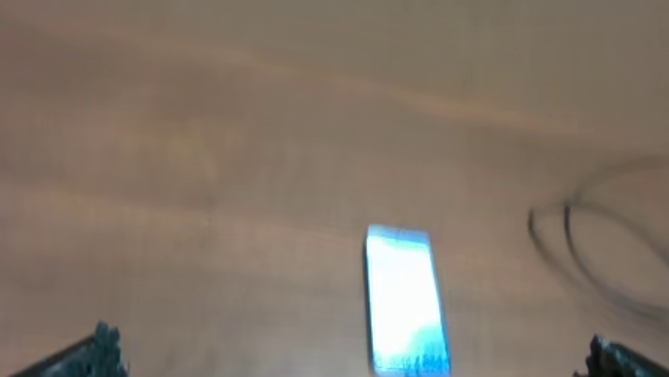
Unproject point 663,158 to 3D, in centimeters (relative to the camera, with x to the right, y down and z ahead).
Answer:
(60.2, -5.5, 85.7)

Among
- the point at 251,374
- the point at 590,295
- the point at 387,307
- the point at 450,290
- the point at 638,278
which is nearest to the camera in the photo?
the point at 251,374

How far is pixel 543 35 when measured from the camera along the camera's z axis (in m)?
0.784

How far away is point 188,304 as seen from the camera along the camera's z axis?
1.442 ft

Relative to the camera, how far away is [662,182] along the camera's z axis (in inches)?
31.17

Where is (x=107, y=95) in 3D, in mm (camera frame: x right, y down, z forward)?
(-287, -118, 631)

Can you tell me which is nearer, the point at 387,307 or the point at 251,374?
the point at 251,374

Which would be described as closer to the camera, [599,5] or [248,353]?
[248,353]

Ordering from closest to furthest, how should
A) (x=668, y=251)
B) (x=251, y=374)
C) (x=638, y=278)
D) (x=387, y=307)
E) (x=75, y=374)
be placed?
(x=75, y=374) < (x=251, y=374) < (x=387, y=307) < (x=638, y=278) < (x=668, y=251)

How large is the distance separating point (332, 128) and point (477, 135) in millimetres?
240

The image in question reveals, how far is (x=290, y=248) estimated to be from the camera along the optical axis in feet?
1.678

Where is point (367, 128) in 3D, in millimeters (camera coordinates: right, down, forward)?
(49, -87, 710)

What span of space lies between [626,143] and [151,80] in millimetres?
811

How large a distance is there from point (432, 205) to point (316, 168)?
0.502ft

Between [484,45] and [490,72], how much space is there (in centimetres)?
5.3

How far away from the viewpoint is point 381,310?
0.469 metres

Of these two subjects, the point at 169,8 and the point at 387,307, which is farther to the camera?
the point at 169,8

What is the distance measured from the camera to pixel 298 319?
17.83 inches

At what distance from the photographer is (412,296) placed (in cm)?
48.9

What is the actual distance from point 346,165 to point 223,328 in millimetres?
279

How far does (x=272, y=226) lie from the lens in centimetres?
53.0

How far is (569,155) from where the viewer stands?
2.582 feet

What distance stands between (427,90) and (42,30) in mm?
592
